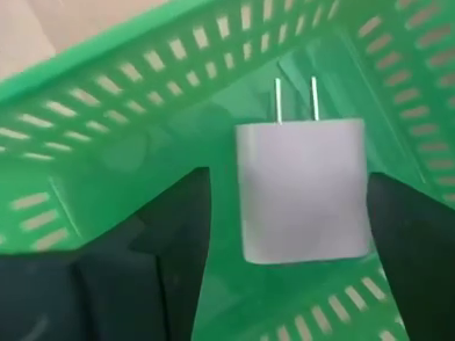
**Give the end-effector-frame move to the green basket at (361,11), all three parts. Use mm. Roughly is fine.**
right 23 mm / up 49 mm / forward 47 mm

